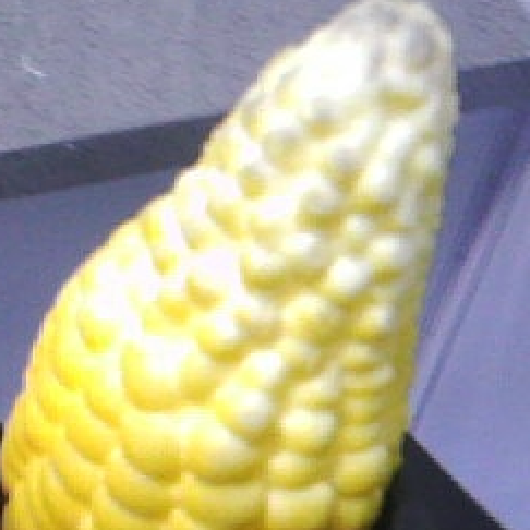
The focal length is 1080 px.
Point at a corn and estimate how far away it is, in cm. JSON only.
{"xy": [208, 424], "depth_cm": 9.3}
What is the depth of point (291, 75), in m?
0.09
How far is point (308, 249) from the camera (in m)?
0.09
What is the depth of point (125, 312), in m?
0.10
